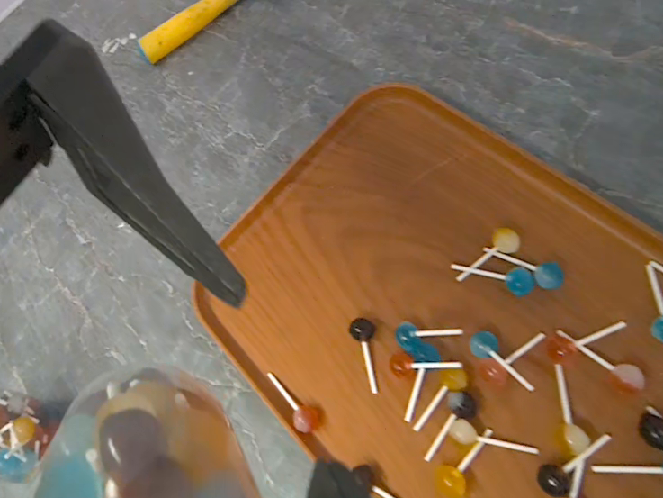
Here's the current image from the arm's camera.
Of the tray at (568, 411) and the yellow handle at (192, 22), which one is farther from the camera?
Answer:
yellow handle
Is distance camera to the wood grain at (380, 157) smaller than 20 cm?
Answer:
No.
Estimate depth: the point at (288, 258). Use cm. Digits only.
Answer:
45
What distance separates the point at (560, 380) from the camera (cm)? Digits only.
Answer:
40
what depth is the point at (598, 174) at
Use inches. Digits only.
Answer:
18
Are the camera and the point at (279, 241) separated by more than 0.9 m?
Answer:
No.
